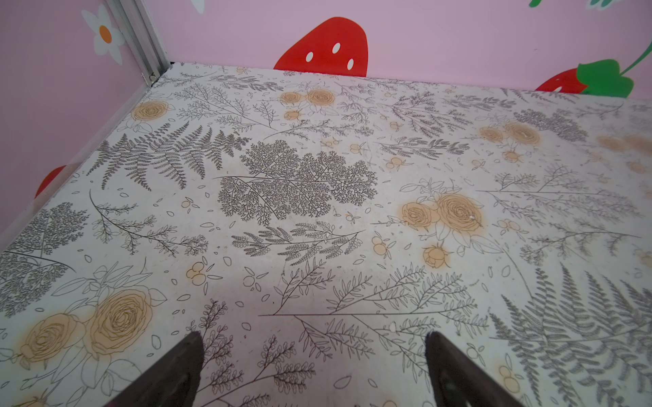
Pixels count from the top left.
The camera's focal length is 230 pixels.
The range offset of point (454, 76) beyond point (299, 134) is 11 cm.
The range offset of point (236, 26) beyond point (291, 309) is 19 cm.
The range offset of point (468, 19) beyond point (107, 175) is 10 cm.
